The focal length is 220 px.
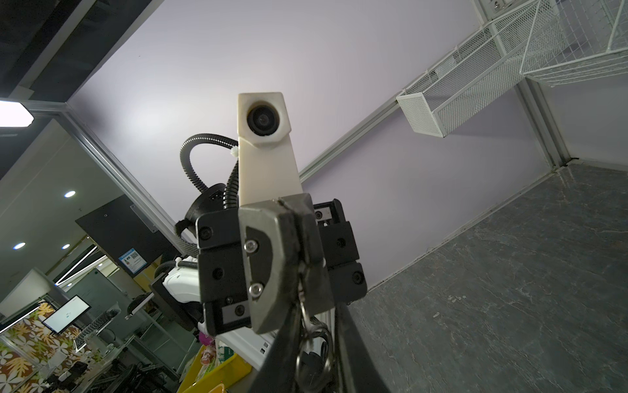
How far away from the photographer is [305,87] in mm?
582

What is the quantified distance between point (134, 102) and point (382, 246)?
0.81m

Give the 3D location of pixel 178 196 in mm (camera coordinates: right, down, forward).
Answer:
(-418, 19, 663)

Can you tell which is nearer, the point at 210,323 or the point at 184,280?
the point at 210,323

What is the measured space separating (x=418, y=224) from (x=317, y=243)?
0.67 m

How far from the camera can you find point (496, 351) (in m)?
0.37

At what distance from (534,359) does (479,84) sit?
44.3 cm

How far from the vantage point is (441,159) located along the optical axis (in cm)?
62.2

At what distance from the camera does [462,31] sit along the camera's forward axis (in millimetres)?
544

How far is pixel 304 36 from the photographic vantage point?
555 millimetres

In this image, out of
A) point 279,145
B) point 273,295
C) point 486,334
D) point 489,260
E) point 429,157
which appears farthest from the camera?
point 429,157

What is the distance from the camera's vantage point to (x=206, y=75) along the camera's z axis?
1.908 feet

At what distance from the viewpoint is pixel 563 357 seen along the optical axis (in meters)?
0.32

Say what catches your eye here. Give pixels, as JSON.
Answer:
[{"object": "key ring", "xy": [306, 321]}]

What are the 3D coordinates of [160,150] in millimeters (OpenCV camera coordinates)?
(-452, -104, 634)

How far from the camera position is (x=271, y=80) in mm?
580

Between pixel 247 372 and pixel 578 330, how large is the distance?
2.701 feet

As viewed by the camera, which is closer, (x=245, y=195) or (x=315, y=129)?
(x=245, y=195)
